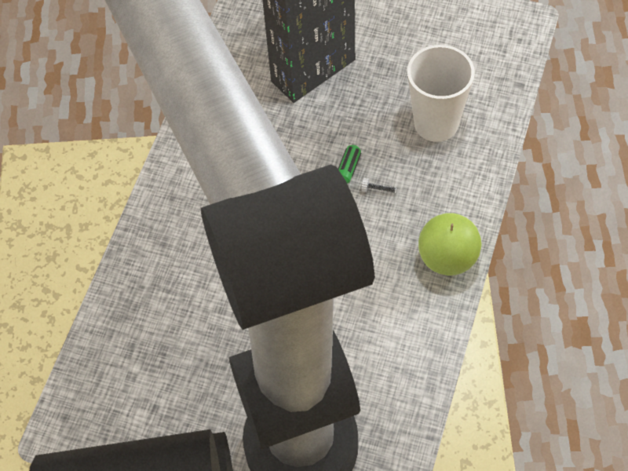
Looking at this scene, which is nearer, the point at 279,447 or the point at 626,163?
the point at 279,447

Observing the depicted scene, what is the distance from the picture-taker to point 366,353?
122.2 centimetres

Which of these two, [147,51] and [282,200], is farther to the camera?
[147,51]

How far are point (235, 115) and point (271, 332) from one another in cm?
14.9

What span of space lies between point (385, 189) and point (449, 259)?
0.410 feet

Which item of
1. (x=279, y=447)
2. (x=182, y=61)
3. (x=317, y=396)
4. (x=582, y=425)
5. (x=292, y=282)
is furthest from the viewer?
(x=582, y=425)

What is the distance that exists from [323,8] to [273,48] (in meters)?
0.075

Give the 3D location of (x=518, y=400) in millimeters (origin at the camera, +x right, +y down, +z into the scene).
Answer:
(299, 241, 1841)

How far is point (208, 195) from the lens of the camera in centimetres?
81.5

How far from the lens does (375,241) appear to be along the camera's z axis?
128.4 cm

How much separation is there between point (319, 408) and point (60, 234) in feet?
1.363

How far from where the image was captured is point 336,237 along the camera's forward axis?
0.757 meters

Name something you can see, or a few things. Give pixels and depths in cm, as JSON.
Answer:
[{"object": "cup", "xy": [440, 80], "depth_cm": 132.8}]

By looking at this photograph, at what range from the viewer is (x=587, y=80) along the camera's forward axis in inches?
83.51

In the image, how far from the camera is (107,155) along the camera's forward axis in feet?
4.421

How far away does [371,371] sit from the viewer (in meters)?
1.213

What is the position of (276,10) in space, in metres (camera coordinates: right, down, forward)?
(-0.037, -0.224, 1.255)

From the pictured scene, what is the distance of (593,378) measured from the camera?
1.854 meters
